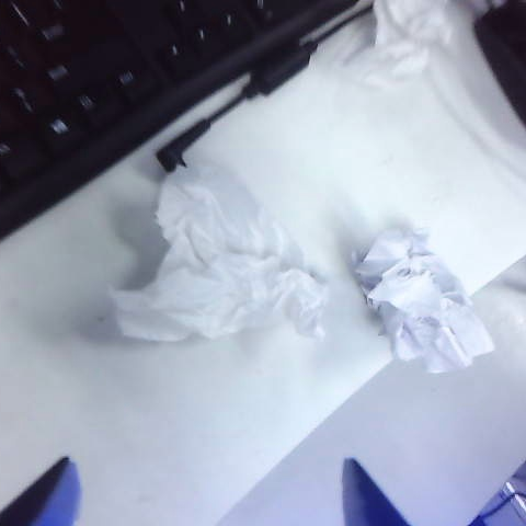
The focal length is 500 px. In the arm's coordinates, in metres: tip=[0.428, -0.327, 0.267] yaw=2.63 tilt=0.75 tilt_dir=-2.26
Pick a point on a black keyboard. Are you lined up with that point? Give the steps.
Black keyboard: at (23, 95)
Going straight down, the gripper lands at: (180, 409)
Offset right in the image ≈ -0.085 m
Offset up in the image ≈ 0.147 m
Image right, in the arm's axes = (cos(yaw), sin(yaw)) = (cos(2.63), sin(2.63)) = (-0.872, 0.490)
Image up, in the arm's axes = (-sin(yaw), cos(yaw)) = (-0.490, -0.872)
Move = offset right * image right + offset up * image up = -0.085 * (-0.872, 0.490) + 0.147 * (-0.490, -0.872) = (0.002, -0.170) m
Target = tip + move = (0.428, -0.327) + (0.002, -0.170) = (0.430, -0.497) m
Distance to move = sqrt(0.002^2 + (-0.170)^2) = 0.170 m
Lined up (within 0.02 m)? 0.170 >= 0.02, so no
